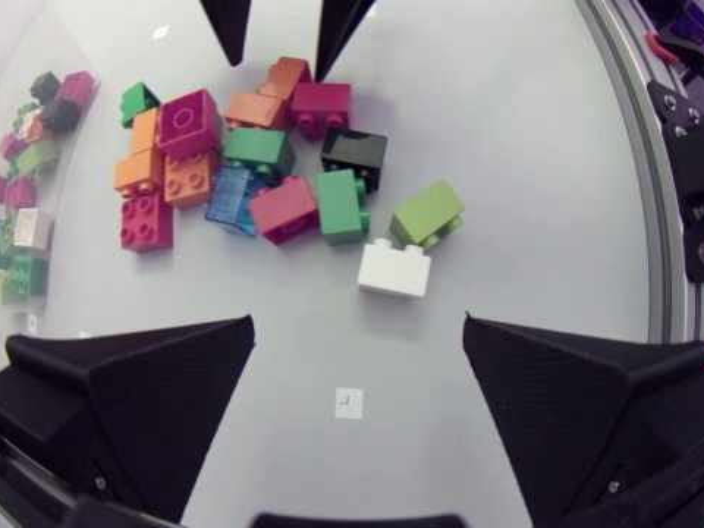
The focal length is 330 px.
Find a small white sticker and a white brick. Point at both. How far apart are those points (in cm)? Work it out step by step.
Small white sticker: pixel (348, 402), depth: about 17.0 cm
White brick: pixel (393, 270), depth: about 15.3 cm
Difference in the image plane: about 8.0 cm
Depth difference = 17.0 - 15.3 = 1.7 cm
Straight-line distance = sqrt(difference in the image plane^2 + depth difference^2) = sqrt(8.0^2 + 1.7^2) = 8.2 cm
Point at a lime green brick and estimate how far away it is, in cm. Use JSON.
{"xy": [426, 216], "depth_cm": 15.7}
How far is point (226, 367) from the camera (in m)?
0.08
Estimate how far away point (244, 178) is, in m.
0.16
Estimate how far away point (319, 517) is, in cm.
15.4
